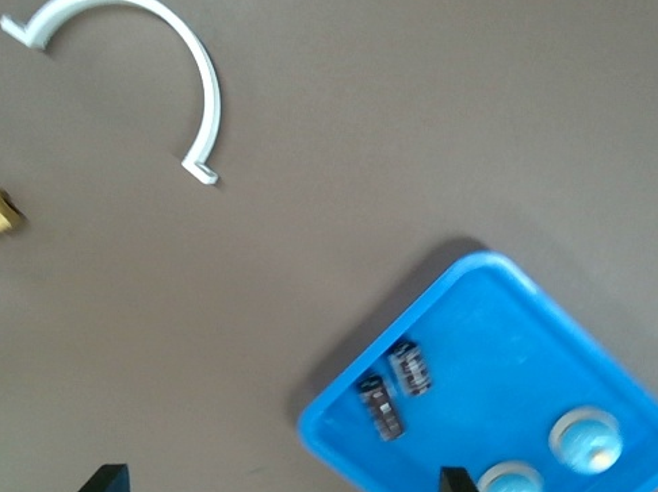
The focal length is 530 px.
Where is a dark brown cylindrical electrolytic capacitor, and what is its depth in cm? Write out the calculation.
Position in the image: (377, 399)
Edge pixels: (366, 377), (396, 436)
Span in pixels = √((396 - 366)² + (436 - 377)²) = 66 px
True span ≈ 6.6 cm
Distance from the camera = focal length · true span / span in pixels = 530 · 6.6 / 66 = 53.0 cm
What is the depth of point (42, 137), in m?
0.453
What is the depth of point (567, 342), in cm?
48.9
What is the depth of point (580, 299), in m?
0.498
